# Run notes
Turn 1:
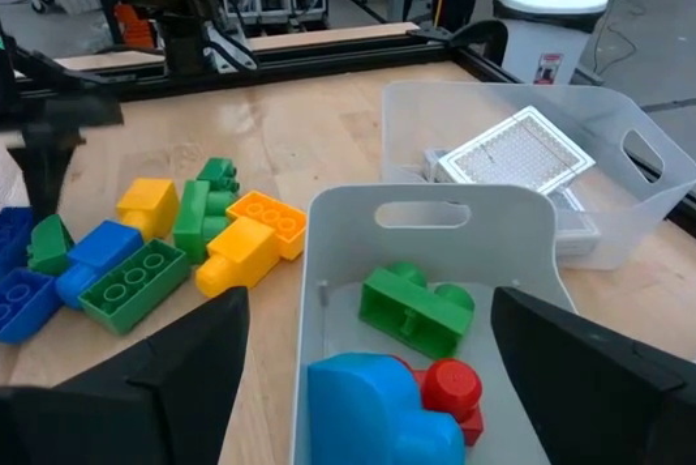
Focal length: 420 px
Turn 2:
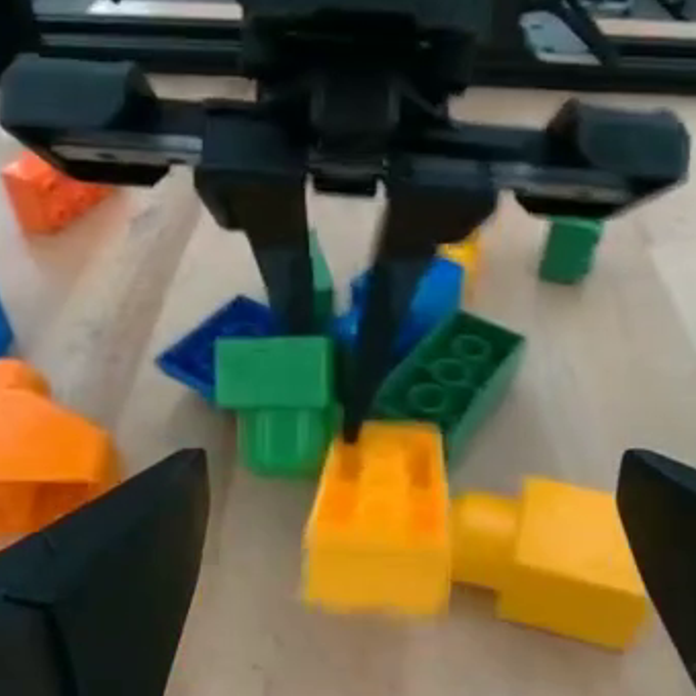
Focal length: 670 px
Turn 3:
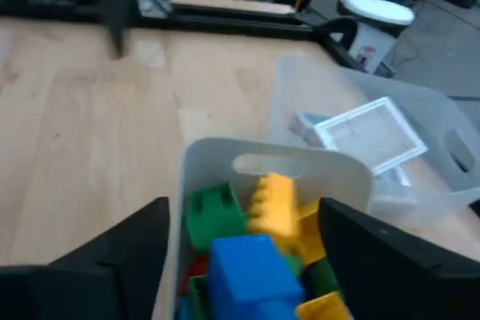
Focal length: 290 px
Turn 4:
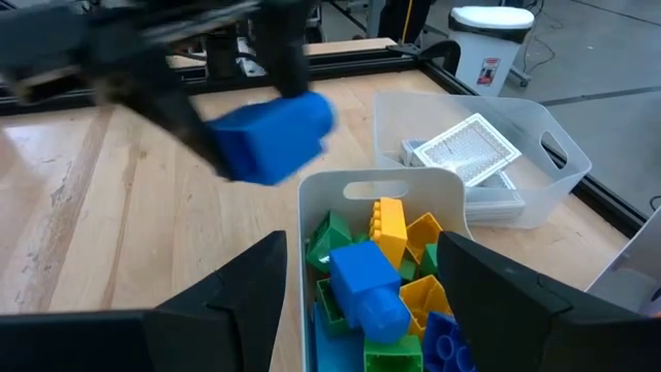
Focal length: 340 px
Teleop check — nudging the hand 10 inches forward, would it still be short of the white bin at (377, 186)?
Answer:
no
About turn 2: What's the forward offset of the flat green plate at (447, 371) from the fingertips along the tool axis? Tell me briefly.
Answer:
About 5 inches along the axis.
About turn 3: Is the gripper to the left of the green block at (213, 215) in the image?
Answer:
no
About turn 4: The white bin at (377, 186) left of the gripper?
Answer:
no
